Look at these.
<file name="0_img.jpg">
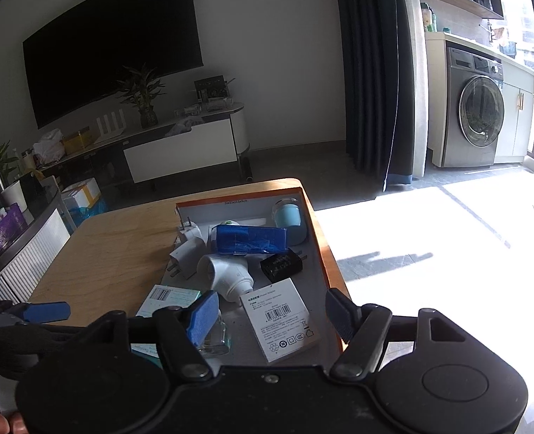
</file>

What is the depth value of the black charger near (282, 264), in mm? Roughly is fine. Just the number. 334
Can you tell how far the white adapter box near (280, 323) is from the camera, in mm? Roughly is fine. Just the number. 246
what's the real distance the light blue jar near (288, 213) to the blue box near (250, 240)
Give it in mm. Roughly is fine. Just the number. 89
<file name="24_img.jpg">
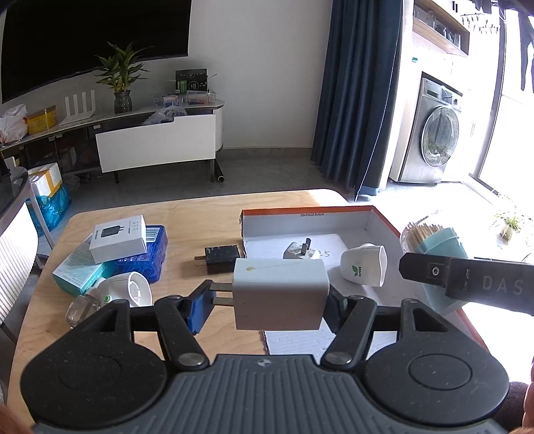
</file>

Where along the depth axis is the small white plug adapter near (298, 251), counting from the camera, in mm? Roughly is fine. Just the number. 289
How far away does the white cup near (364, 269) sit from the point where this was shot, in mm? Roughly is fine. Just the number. 277
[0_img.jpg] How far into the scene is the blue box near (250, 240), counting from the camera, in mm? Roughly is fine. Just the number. 312
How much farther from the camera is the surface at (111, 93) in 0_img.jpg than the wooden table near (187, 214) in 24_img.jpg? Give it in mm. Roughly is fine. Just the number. 922
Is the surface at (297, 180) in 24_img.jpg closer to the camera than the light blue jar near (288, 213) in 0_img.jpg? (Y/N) N
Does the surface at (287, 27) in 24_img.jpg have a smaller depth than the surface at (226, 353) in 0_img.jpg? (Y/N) N
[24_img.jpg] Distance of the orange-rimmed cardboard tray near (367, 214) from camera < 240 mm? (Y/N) N
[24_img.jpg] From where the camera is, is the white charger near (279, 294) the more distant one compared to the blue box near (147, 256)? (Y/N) N
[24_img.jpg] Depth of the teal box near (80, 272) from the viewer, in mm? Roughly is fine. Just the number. 237
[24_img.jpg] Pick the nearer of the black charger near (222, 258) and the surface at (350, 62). black charger near (222, 258)
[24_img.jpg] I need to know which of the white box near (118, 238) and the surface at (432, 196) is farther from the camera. surface at (432, 196)
